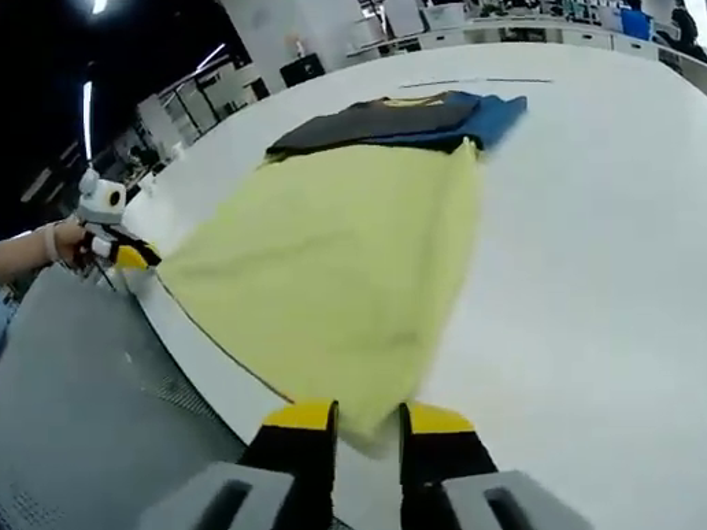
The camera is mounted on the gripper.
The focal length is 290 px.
Question: Which is nearest the camera out of the spot at pixel (392, 441) and the spot at pixel (140, 304)?
Answer: Depth-wise, of the spot at pixel (392, 441) and the spot at pixel (140, 304), the nearer is the spot at pixel (392, 441).

Question: From the camera's point of view, which is nearer: the spot at pixel (467, 121) or the spot at pixel (289, 80)?
Answer: Checking the spot at pixel (467, 121) against the spot at pixel (289, 80), the one with less depth is the spot at pixel (467, 121).

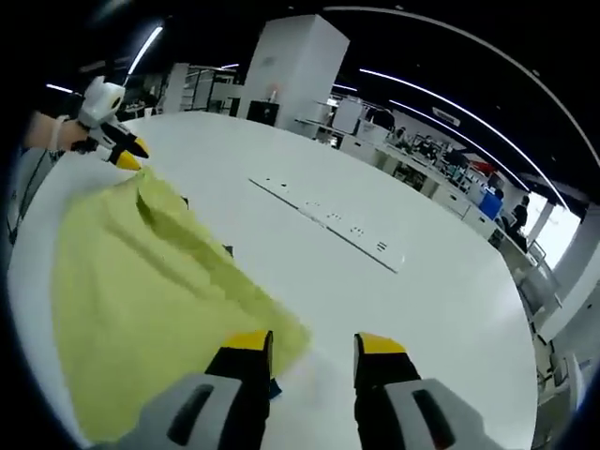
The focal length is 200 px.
Question: Which is nearest the camera out of the spot at pixel (290, 123) and the spot at pixel (160, 250)?
Answer: Depth-wise, of the spot at pixel (290, 123) and the spot at pixel (160, 250), the nearer is the spot at pixel (160, 250).

Question: From the camera's point of view, which is nearer: the spot at pixel (196, 334) or the spot at pixel (306, 232)?
Answer: Checking the spot at pixel (196, 334) against the spot at pixel (306, 232), the one with less depth is the spot at pixel (196, 334).

